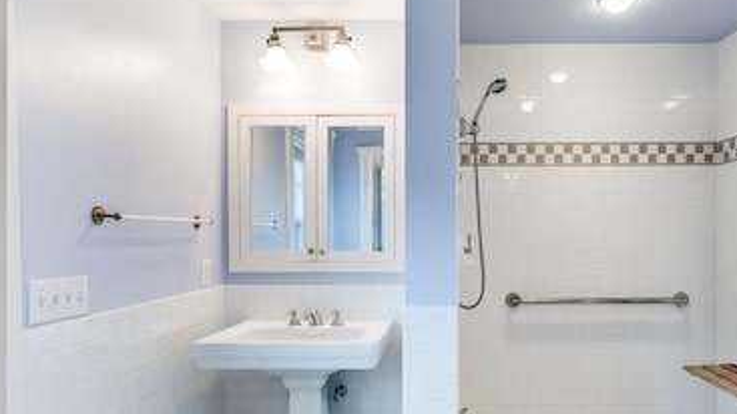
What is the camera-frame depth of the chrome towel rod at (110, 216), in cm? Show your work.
Edges: (90, 215), (213, 220)
Real size across the view ≈ 36.9 cm
Apparent size = √((213 - 90)² + (220 - 215)²) = 123 px
Focal length ≈ 500 px
Distance from the camera = focal length × real size / apparent size = 500 × 36.9 / 123 = 150.0 cm
